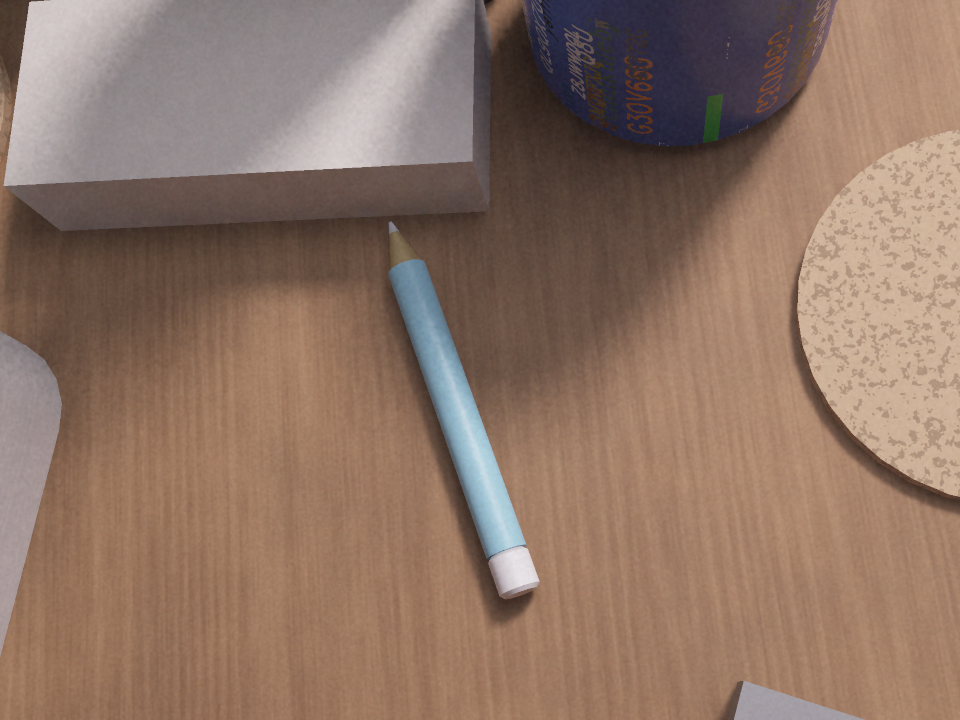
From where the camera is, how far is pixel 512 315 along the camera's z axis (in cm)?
29.1

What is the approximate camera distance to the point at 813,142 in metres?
0.29

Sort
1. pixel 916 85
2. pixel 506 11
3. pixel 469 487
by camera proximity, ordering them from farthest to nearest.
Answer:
pixel 506 11 → pixel 916 85 → pixel 469 487

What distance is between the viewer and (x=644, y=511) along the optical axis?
27.3 centimetres

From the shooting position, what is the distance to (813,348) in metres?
0.27

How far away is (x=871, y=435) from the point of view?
0.27 m

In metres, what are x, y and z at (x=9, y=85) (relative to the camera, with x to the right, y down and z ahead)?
(-0.137, -0.080, 0.332)

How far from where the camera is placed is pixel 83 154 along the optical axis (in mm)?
288

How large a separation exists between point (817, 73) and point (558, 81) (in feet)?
0.23

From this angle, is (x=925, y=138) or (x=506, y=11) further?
(x=506, y=11)

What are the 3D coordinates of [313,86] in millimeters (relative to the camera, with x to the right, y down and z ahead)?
(-41, -68, 284)

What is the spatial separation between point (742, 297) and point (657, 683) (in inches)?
3.76

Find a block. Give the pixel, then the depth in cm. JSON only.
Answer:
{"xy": [250, 111], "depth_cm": 28.4}

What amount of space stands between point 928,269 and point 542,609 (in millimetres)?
123

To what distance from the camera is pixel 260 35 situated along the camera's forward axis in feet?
0.95

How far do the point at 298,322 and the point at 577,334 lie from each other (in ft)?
0.24

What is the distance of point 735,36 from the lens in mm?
245

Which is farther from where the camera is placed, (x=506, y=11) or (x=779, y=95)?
(x=506, y=11)
